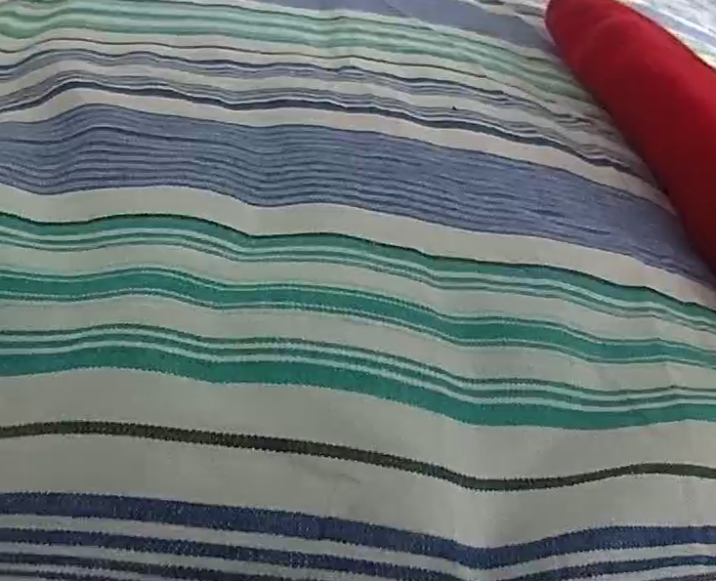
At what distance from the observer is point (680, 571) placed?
0.126 meters

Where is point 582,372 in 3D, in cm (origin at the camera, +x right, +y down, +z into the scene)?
(6.4, 2.0, 16.3)

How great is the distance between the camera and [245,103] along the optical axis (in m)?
0.229

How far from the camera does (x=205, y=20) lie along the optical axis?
11.56 inches

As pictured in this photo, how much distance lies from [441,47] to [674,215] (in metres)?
0.148

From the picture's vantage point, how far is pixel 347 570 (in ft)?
0.364

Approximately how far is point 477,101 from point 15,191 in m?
0.200

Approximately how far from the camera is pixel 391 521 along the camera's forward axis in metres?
0.119

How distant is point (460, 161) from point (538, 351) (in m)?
0.090

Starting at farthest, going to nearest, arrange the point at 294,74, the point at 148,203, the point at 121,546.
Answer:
the point at 294,74, the point at 148,203, the point at 121,546

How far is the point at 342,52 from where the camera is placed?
286 mm

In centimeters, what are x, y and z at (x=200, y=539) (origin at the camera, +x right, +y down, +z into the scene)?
(-3.0, 4.8, 10.8)

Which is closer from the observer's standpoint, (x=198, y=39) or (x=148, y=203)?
(x=148, y=203)

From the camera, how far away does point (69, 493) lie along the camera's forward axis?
0.109 metres

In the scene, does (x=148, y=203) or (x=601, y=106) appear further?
(x=601, y=106)

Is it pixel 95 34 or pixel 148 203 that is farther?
pixel 95 34

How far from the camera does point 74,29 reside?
273 mm

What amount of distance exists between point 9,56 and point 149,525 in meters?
0.253

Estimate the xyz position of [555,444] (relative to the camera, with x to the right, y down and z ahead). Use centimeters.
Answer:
(5.1, 3.6, 14.5)

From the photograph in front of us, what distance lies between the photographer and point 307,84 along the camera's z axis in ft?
0.824

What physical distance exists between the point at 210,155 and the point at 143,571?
0.455ft

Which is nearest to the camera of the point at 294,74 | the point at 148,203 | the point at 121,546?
the point at 121,546

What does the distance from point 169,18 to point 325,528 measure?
0.279 meters
